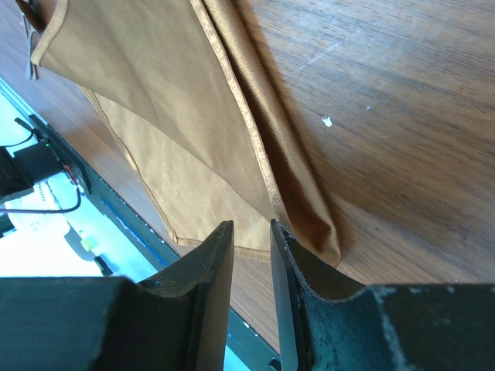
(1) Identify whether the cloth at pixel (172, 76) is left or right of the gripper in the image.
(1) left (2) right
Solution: (1)
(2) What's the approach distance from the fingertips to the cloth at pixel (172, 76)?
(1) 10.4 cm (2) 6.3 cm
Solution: (1)
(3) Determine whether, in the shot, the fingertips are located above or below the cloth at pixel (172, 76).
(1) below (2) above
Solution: (1)
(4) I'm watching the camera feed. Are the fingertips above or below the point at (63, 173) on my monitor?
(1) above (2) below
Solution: (2)
